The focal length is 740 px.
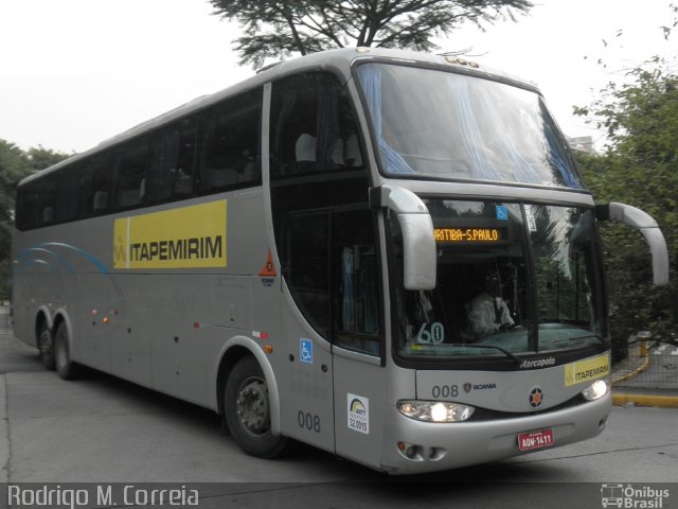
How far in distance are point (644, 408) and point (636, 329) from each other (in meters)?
1.75

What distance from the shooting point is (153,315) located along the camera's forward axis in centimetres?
931

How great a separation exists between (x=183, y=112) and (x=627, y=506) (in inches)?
243

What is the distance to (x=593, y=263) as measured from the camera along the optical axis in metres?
6.37

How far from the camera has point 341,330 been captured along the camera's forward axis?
5.93m

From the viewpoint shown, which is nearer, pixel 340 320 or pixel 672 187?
pixel 340 320

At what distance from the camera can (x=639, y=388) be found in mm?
11438

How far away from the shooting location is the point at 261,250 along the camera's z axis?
6969 mm

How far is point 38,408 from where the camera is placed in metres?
9.78

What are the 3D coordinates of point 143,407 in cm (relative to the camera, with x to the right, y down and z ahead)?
(-264, 207, 1001)

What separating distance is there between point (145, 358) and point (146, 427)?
1044 millimetres

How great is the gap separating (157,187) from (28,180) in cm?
703

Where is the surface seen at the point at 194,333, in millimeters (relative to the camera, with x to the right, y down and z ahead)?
(-1606, 877, 8234)

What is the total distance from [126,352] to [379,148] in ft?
19.2

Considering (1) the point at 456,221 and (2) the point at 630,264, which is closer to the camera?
(1) the point at 456,221

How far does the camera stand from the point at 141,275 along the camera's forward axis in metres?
9.62

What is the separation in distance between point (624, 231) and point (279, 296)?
706cm

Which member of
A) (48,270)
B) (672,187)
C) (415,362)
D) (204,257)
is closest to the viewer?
(415,362)

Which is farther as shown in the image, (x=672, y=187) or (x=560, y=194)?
(x=672, y=187)

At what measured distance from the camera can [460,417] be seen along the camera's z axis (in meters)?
5.41

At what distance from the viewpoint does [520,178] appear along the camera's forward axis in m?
6.09

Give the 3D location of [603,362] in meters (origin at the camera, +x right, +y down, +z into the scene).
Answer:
(2.27, 0.92, 6.36)

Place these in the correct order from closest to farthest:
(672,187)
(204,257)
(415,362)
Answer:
(415,362) → (204,257) → (672,187)
